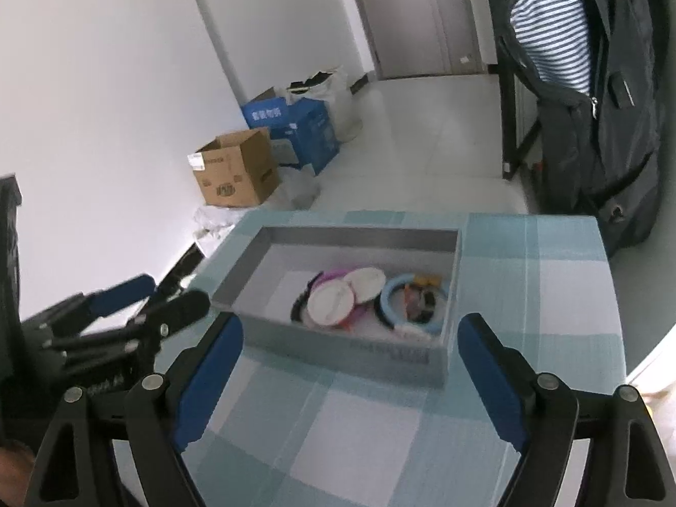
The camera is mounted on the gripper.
> is the small white disc @ x=330, y=303 too wide for a gripper opening of 0.061 m? Reply YES or NO.
NO
> how far and which way, in camera directions (left/right, up/down, forward/back), is the small white disc @ x=330, y=303 from the grey box @ x=271, y=273?
0.062 m right, then 0.016 m down, then 0.054 m back
